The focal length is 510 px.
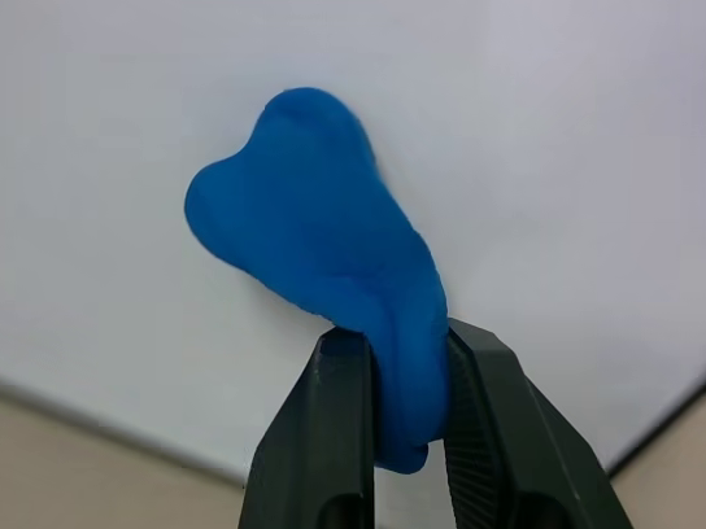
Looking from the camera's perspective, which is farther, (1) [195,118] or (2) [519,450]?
(1) [195,118]

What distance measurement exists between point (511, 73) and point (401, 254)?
37 mm

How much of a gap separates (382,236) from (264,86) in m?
0.037

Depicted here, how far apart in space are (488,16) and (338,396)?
66 millimetres

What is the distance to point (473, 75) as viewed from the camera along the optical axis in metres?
0.091

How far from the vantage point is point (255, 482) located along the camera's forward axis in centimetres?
6.2

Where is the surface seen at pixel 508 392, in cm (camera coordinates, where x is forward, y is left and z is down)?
(7.0, -2.1, 1.7)

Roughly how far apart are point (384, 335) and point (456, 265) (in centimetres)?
2.9

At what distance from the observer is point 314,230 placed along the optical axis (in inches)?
3.59

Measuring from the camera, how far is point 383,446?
0.085m

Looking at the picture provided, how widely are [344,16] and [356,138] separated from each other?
0.021 m

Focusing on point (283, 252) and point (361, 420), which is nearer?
point (361, 420)

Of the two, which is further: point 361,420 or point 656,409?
point 656,409

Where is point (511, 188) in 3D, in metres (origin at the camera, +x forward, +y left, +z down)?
(0.098, -0.030, -0.014)

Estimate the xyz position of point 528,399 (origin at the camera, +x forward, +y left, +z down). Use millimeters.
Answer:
(69, -24, 18)

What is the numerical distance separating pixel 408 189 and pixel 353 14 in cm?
3.3

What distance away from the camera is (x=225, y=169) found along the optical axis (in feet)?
0.302

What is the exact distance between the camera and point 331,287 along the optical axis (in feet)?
0.292

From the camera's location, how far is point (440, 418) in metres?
0.081

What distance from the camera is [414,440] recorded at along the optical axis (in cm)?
8.2

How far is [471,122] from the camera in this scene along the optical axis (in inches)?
3.73
